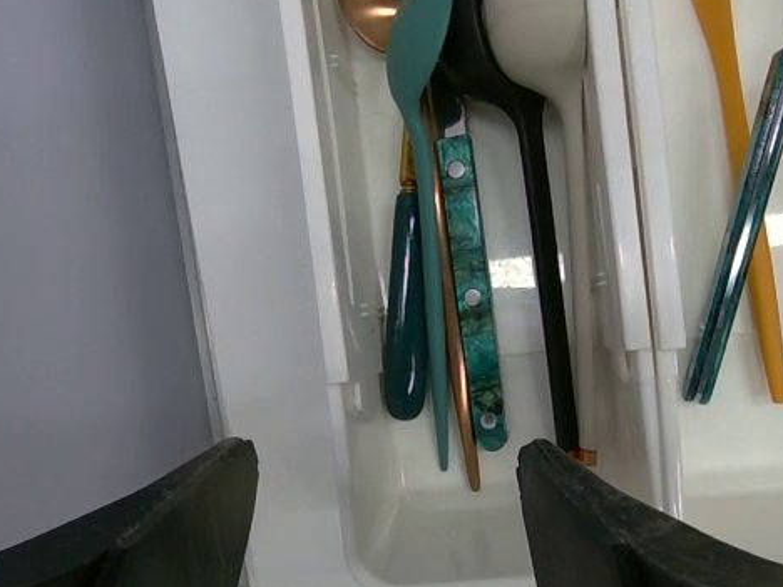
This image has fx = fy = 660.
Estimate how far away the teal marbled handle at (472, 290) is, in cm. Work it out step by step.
Real size ≈ 11.6 cm
Opposite edges: (452, 136), (494, 450)
Apparent size = √((494 - 452)² + (450 - 136)²) = 317 px
Distance = focal length × real size / apparent size = 660 × 11.6 / 317 = 24.2 cm
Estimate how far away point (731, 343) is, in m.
0.23
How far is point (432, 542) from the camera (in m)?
0.23
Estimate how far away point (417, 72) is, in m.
0.21
